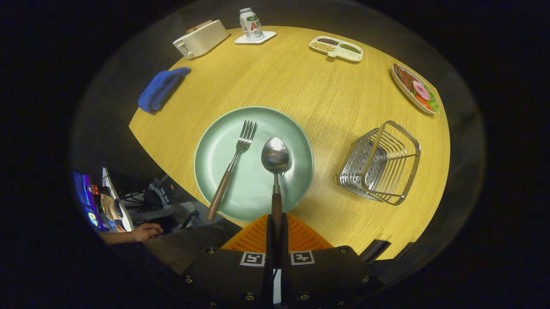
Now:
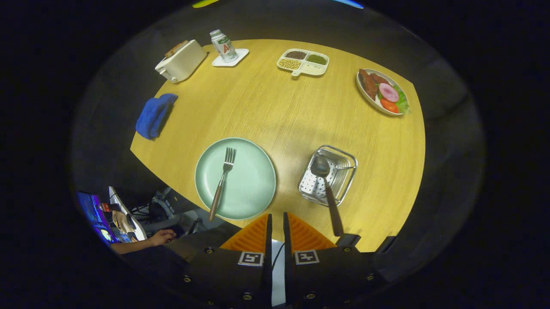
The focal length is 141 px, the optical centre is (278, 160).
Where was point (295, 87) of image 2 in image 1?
[331, 67]
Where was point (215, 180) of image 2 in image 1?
[223, 162]
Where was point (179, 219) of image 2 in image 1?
[174, 210]
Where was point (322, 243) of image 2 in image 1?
on the gripper
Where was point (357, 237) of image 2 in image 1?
[387, 243]
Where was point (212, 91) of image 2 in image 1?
[232, 63]
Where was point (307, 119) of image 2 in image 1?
[347, 100]
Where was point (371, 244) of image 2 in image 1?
[393, 251]
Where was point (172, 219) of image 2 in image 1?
[167, 210]
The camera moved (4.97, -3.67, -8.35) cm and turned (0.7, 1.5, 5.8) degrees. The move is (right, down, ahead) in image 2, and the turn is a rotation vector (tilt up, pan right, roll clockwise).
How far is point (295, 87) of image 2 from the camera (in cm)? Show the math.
In image 1: (331, 67)
Lens distortion: too large to triangulate
Depth ~ 34.7 cm
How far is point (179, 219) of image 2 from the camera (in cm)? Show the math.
In image 1: (174, 210)
Lens distortion: too large to triangulate
Depth ~ 95.0 cm
